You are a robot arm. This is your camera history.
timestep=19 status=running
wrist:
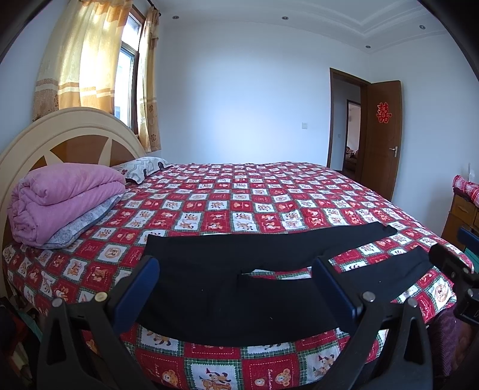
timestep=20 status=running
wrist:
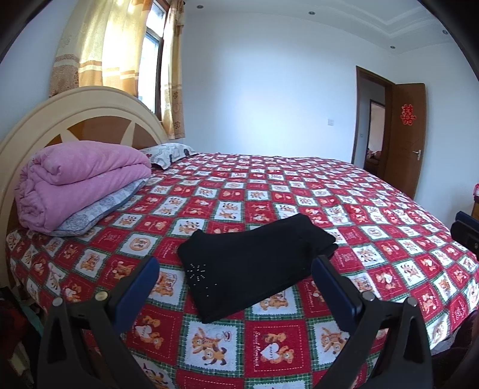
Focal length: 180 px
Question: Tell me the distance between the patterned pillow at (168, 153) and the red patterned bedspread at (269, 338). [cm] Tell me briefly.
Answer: That's roughly 106.1 centimetres.

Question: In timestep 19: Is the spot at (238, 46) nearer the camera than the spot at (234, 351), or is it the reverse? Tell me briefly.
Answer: The spot at (234, 351), I think.

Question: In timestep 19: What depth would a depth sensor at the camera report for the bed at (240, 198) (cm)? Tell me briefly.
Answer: Close to 81.9 centimetres.

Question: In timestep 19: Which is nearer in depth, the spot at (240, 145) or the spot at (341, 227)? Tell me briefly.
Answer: The spot at (341, 227) is nearer the lens.

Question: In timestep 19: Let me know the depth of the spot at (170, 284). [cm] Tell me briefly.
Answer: Roughly 33.9 centimetres.

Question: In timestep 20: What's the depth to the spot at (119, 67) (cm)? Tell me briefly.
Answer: I'd say 75.9 centimetres.

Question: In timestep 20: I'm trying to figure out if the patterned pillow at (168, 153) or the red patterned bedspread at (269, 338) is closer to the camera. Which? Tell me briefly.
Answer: The red patterned bedspread is the nearer one.

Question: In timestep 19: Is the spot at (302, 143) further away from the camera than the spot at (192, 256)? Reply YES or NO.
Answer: YES

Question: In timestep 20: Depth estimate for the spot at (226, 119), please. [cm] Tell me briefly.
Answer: 226.6 centimetres from the camera.

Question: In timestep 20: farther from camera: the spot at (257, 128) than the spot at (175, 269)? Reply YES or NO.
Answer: YES

